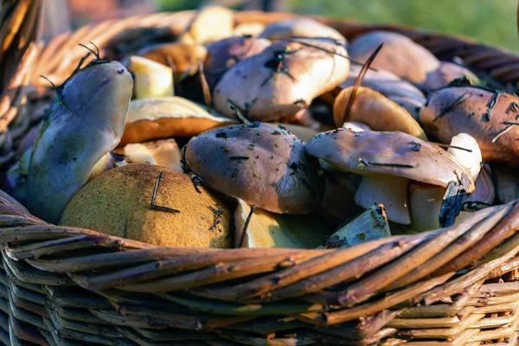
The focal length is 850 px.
The mushroom at 151,208 lies at roughly 40.5 cm from the camera.
Taking its longest dimension, the mushroom cap at 389,156 measures about 7.9 cm.
To fit around the white mushroom stem at 385,195, the fingers should spread 2.2 cm.
The z-distance from the camera to the mushroom cap at 389,156 is 40.8 cm.
The vector from the mushroom cap at 389,156 to the white mushroom stem at 385,195 has a length of 3.0 cm.
